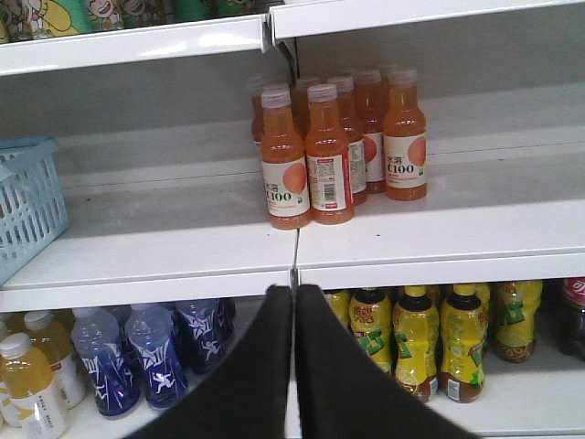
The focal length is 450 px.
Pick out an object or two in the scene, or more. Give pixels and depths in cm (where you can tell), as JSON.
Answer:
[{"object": "orange bottles", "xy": [316, 151], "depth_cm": 63.1}, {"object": "coke", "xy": [572, 316]}]

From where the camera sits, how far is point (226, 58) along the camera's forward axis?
81.2 cm

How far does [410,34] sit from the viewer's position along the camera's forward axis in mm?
785

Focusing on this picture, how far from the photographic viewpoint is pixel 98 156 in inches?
35.58

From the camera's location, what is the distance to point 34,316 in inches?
29.05

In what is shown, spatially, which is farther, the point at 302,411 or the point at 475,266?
the point at 475,266

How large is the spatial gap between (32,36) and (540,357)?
2.888 ft

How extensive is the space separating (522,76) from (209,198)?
58.8 cm

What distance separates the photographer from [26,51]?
471 mm

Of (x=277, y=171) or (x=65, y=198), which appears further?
(x=65, y=198)

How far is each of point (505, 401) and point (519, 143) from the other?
440 mm

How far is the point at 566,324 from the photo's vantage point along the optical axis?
76.5 centimetres

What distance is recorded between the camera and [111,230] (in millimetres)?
740

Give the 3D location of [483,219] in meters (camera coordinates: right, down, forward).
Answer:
(0.264, 0.018, 0.628)

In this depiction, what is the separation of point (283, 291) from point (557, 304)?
851 millimetres

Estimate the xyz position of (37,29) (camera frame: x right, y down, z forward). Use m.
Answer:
(-0.279, -0.195, 0.504)

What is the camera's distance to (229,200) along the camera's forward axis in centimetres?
80.4

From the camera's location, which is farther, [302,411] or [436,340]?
[436,340]
